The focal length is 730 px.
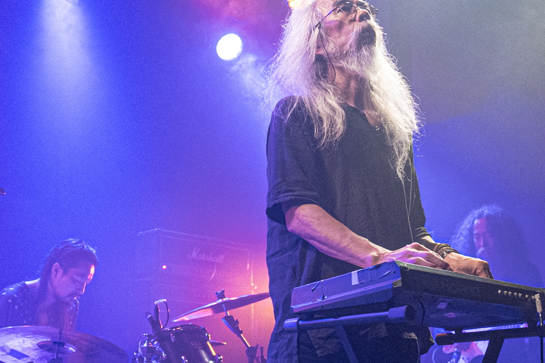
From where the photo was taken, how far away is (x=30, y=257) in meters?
6.25

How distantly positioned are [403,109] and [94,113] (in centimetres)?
474

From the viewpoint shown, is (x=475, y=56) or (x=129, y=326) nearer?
(x=129, y=326)

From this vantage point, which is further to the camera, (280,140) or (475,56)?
(475,56)

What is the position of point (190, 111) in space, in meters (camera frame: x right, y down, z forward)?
(-0.86, -0.71, 7.75)

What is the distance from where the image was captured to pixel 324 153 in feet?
7.64

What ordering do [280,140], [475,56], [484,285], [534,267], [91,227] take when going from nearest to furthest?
[484,285] < [280,140] < [534,267] < [91,227] < [475,56]

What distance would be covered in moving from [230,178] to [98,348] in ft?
14.8

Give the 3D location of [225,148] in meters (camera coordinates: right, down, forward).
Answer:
(-0.51, -0.33, 8.02)

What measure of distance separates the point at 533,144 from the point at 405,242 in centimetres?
573

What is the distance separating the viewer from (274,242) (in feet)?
7.72

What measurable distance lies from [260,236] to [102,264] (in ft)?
6.34

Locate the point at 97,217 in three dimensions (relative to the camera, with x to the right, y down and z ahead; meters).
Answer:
(-1.65, 0.34, 6.83)

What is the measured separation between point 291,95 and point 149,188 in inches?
198

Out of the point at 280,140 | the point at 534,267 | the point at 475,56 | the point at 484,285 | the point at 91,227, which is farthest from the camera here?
the point at 475,56

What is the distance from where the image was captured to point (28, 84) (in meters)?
6.54

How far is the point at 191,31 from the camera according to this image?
7.67 meters

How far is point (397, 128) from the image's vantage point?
8.41 ft

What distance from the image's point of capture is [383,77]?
8.59ft

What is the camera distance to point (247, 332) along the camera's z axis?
6.72m

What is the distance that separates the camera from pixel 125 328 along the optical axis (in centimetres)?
643

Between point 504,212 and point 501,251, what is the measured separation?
0.36 metres
